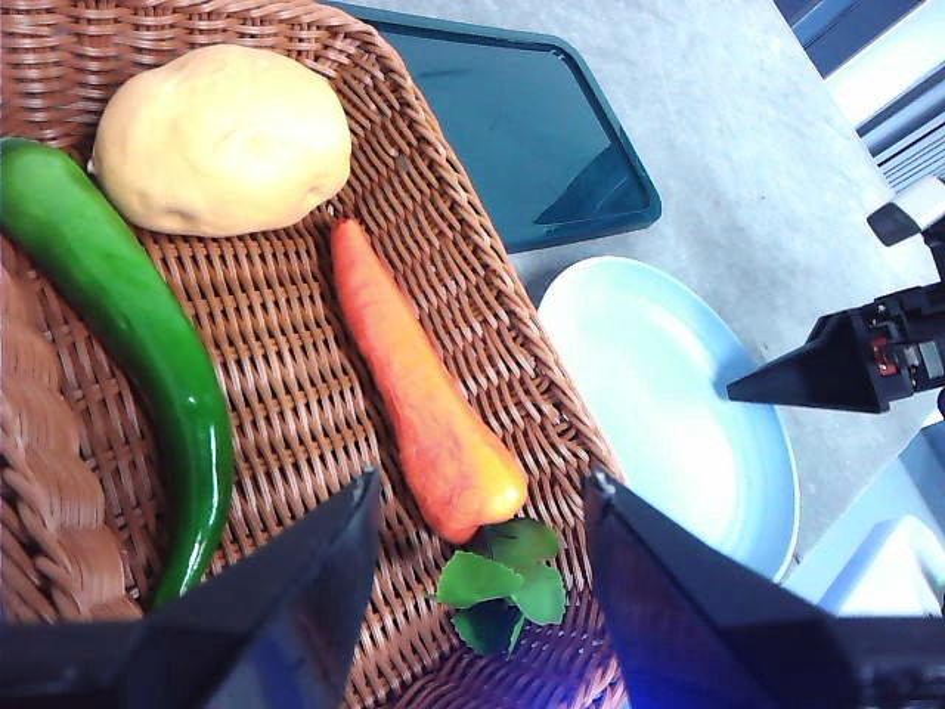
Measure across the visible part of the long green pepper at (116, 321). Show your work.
Real size ≈ 14.5 cm
Opposite edges: (46, 145), (211, 556)
Size in pixels = √((211 - 46)² + (556 - 145)²) = 443 px
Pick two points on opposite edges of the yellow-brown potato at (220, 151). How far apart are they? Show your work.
Real size ≈ 6.8 cm
Opposite edges: (220, 45), (220, 237)
Size in pixels = 237 - 45 = 192 px
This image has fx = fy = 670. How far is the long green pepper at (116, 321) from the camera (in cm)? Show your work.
Depth = focal length × real size / size in pixels = 670 × 14.5 / 443 = 21.9 cm
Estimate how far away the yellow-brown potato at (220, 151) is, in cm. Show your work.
Depth = focal length × real size / size in pixels = 670 × 6.8 / 192 = 23.7 cm
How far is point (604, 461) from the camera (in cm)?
27.6
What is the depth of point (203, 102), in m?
0.23
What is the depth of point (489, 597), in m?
0.12
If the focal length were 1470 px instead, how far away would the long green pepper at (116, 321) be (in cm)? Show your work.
Depth = focal length × real size / size in pixels = 1470 × 14.5 / 443 = 48.1 cm
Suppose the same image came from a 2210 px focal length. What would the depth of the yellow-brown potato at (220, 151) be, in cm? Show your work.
Depth = focal length × real size / size in pixels = 2210 × 6.8 / 192 = 78.3 cm
